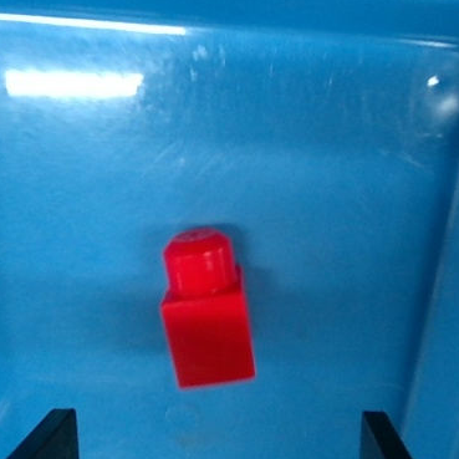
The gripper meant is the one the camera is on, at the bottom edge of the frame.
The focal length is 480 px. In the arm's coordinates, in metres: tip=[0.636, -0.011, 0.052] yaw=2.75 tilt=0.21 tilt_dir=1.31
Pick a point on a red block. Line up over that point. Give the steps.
Red block: pixel (207, 333)
Spot straight below the gripper: (221, 389)
Error right in the picture ≈ -0.004 m
Error up in the picture ≈ 0.025 m
Picture right, in the arm's axes = (cos(yaw), sin(yaw)) = (cos(2.75), sin(2.75)) = (-0.924, 0.382)
Picture up, in the arm's axes = (-sin(yaw), cos(yaw)) = (-0.382, -0.924)
Move = error right · picture right + error up · picture up = -0.004 · (-0.924, 0.382) + 0.025 · (-0.382, -0.924) = (-0.006, -0.025) m
Target = tip + move = (0.636, -0.011) + (-0.006, -0.025) = (0.630, -0.036) m
Length of the move = √((-0.006)² + (-0.025)²) = 0.026 m
Lined up before the move (within 0.02 m)? 0.026 ≥ 0.02, so no
